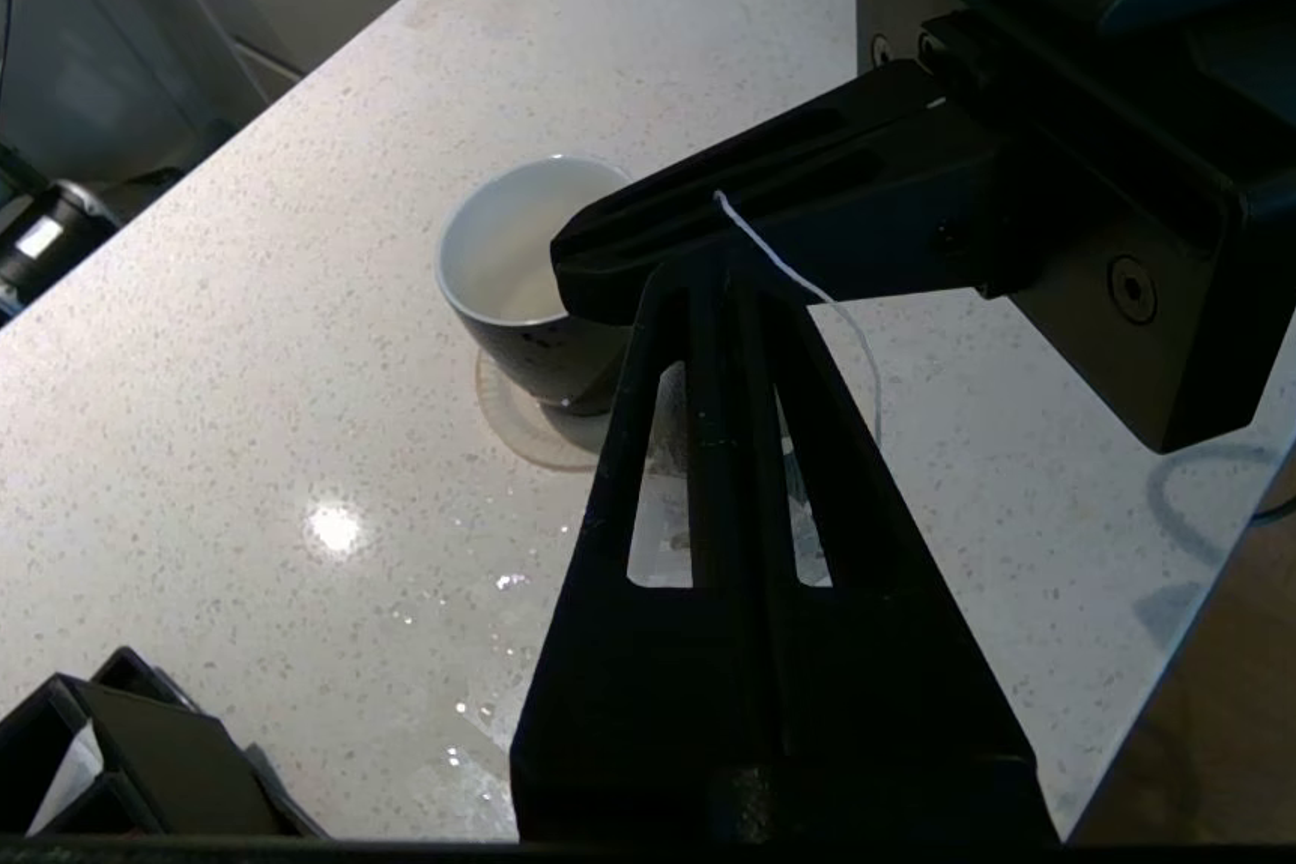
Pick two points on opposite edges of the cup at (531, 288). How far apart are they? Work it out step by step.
Real span ≈ 10.1 cm
Edges: (531, 395), (533, 162)
Apparent span = √((533 - 531)² + (395 - 162)²) = 233 px
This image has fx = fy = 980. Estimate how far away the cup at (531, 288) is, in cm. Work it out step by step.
Distance = focal length · real span / apparent span = 980 · 10.1 / 233 = 42.5 cm
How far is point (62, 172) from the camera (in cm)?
156.2
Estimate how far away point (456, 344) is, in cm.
50.4
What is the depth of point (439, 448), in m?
0.470
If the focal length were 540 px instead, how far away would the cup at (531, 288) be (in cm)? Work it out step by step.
Distance = focal length · real span / apparent span = 540 · 10.1 / 233 = 23.4 cm
